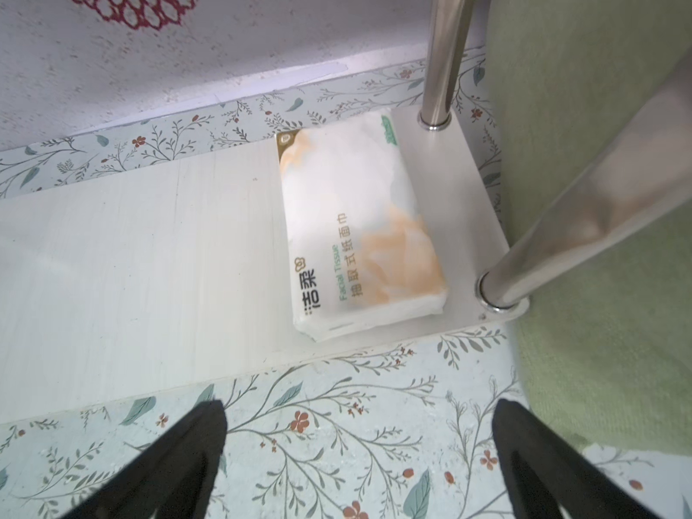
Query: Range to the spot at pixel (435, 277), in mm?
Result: around 157 mm
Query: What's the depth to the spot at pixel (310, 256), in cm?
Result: around 16.8 cm
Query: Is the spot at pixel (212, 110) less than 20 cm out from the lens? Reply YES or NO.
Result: NO
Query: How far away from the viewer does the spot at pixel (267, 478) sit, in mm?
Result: around 243 mm
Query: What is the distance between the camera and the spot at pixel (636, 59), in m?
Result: around 0.110 m
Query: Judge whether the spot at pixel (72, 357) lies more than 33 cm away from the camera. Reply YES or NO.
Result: NO
